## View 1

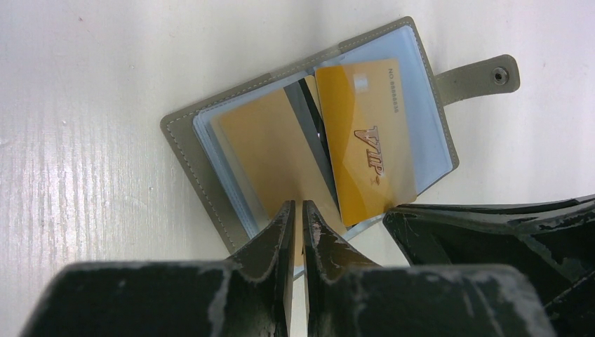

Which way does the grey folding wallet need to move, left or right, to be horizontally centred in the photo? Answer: Right
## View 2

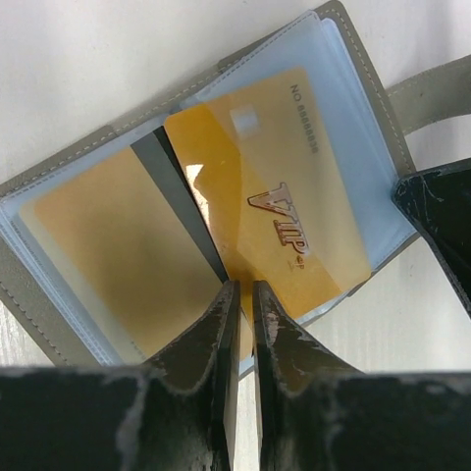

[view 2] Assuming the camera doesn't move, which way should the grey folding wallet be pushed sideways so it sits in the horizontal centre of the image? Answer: Left
